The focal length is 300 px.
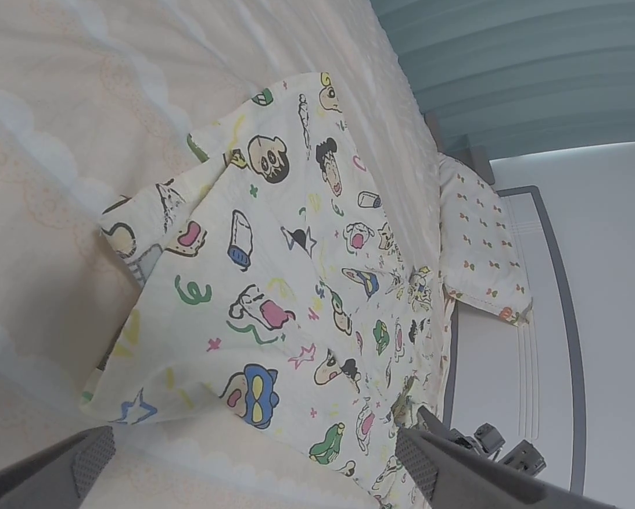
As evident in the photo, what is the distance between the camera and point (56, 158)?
0.318ft

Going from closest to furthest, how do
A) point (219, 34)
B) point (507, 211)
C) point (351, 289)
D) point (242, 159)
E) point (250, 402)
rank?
point (250, 402) < point (242, 159) < point (219, 34) < point (351, 289) < point (507, 211)

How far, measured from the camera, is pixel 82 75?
0.354 feet

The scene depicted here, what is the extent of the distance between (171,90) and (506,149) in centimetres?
189.4

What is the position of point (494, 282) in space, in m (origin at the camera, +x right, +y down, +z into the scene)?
(0.590, 0.080, 0.951)

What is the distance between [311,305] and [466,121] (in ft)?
5.738

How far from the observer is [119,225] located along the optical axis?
0.099m

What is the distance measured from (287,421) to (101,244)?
160 millimetres

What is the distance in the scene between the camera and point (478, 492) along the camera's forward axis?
5.3cm

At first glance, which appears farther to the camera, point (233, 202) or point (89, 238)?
point (233, 202)

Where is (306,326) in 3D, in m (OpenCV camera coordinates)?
(-0.007, 0.050, 0.206)

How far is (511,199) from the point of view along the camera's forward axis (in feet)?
4.473

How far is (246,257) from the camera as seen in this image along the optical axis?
170 millimetres

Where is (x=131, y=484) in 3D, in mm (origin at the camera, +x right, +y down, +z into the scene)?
(-83, 109, 99)

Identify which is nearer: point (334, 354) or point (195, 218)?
point (195, 218)

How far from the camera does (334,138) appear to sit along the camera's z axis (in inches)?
12.72

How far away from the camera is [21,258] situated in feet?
0.262

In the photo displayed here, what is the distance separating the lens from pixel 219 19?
0.671 feet

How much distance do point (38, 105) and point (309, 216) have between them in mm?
214

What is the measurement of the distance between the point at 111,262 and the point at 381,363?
362mm

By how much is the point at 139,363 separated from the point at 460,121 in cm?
186.5

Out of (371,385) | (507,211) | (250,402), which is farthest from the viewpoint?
(507,211)

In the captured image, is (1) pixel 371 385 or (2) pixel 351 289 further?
(1) pixel 371 385
